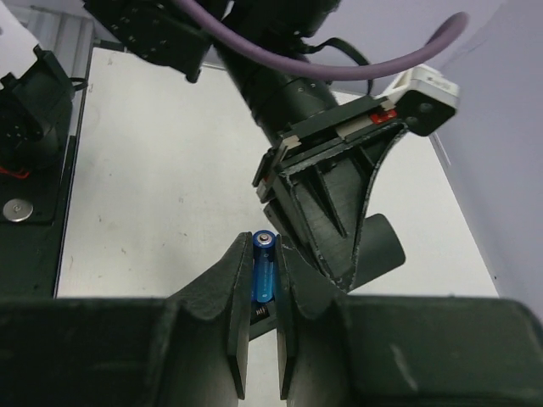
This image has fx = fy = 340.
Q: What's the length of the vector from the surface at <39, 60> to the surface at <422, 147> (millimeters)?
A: about 702 mm
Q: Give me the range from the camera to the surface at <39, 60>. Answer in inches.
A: about 12.7 in
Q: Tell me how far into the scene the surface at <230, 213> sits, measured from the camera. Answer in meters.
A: about 0.492 m
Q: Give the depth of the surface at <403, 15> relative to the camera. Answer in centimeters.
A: about 64.5 cm
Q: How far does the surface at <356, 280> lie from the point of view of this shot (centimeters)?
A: about 20.5 cm
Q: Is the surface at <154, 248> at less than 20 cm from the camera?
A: no
